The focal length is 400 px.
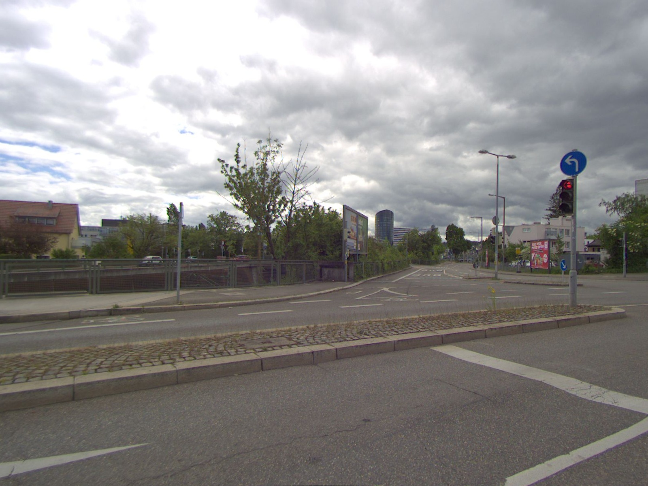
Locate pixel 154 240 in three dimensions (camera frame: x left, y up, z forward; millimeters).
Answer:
(33619, 426, 78980)

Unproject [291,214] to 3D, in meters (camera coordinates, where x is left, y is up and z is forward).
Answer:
(1.75, 1.44, 21.36)

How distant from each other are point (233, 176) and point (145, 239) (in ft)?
212

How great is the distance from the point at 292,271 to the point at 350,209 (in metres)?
8.04

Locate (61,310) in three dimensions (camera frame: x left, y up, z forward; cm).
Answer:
(636, -156, 962)

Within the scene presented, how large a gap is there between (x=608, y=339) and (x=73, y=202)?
3081 inches

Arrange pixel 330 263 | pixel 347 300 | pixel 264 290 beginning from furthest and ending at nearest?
1. pixel 330 263
2. pixel 264 290
3. pixel 347 300

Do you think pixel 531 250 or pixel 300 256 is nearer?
pixel 300 256

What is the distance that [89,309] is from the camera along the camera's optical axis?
9.94 meters

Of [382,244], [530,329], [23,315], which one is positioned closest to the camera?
[530,329]

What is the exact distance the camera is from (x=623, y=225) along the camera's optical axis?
112 feet

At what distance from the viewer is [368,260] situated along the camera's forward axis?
30.7 meters

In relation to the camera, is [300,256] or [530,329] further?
[300,256]

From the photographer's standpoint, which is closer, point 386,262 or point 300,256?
point 300,256

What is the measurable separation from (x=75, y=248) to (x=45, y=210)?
1417 cm

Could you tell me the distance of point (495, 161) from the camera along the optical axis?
2735 centimetres

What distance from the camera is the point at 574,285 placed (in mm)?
17696

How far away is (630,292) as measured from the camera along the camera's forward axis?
14.5 m

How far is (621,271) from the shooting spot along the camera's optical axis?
3097 centimetres

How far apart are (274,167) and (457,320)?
11835 mm

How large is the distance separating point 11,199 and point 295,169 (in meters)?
66.6

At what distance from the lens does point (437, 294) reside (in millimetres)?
14256

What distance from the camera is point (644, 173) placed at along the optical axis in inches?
2253
